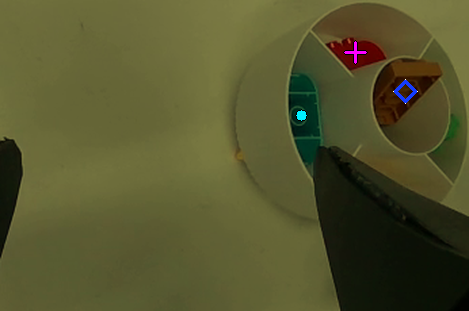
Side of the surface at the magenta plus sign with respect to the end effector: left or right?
For the surface at the magenta plus sign, it's right.
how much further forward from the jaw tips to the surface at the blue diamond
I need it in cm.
Still 13.3 cm.
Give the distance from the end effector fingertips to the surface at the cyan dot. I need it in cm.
The fingertips are 22.0 cm from the surface at the cyan dot.
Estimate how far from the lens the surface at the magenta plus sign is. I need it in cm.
It's 38.5 cm away.
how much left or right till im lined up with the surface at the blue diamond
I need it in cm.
About 14.3 cm to the right.
